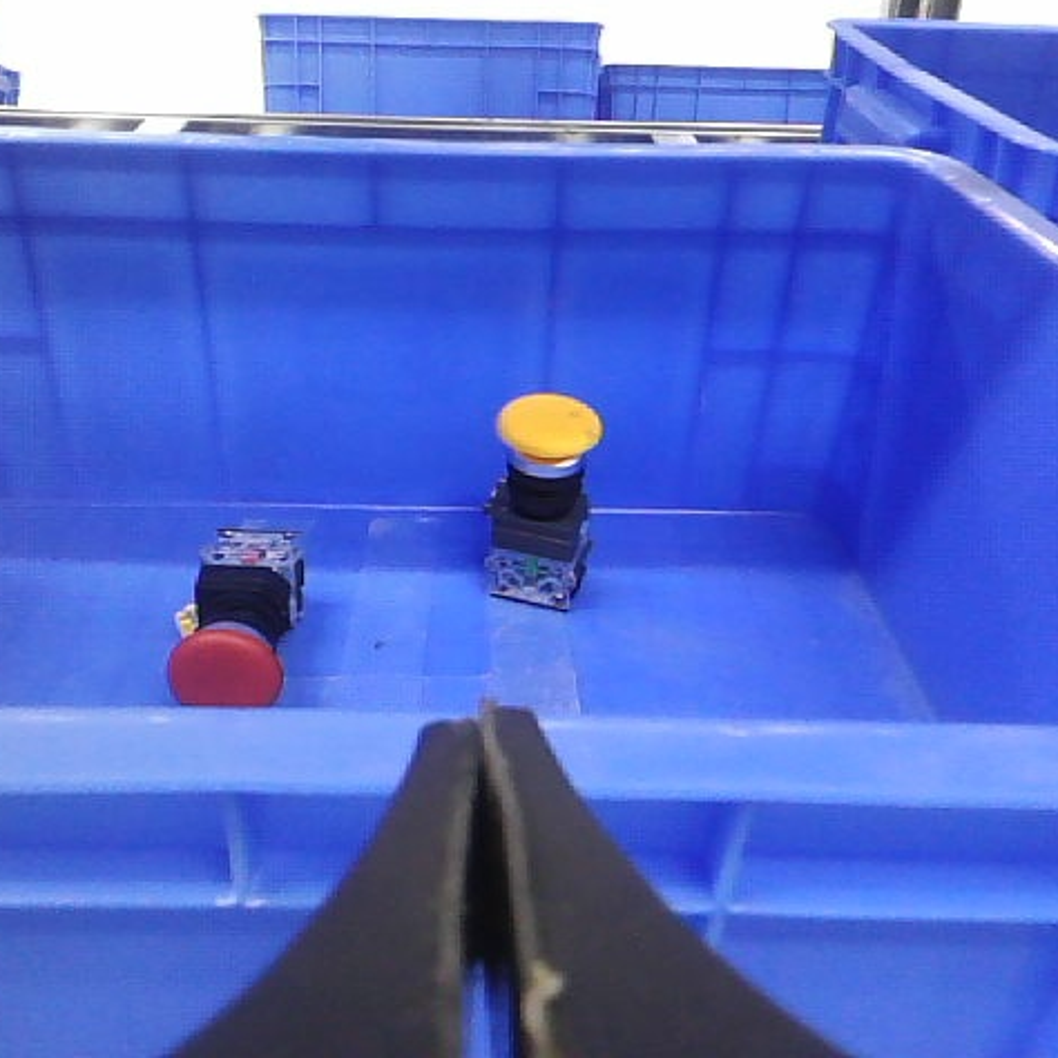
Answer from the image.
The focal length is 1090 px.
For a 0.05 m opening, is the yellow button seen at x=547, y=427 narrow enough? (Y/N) Y
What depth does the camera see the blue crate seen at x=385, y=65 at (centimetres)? Roughly 112.1 cm.
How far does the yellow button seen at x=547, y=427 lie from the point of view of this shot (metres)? The yellow button seen at x=547, y=427 sits about 0.378 m away.
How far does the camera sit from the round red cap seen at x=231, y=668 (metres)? Roughly 0.346 m from the viewpoint.
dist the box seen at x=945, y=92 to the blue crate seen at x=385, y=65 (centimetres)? Approximately 74.4 cm.
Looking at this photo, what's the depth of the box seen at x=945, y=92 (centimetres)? About 49.4 cm.
